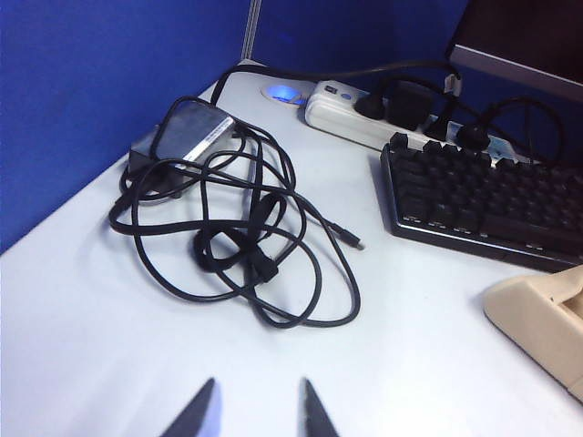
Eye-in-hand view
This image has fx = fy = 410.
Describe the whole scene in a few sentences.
A white desk against a blue partition holds a tangled black cable attached to a dark box-shaped adapter. Behind it is a white power strip with several black plugs in it, and a black keyboard sits to the right near the lower part of a screen. A beige object is partly visible at the right edge, and two blurry dark fingertips show at the bottom.
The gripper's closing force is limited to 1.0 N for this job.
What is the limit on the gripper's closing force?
1.0 N
If I'm looking through this camera, how far away is the keyboard located at [484, 196]? In millimetres, please.
Approx. 397 mm
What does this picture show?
It shows a desk with a tangled black cable and adapter, a power strip and a black keyboard, seen from just above a gripper.
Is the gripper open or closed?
The gripper is open.
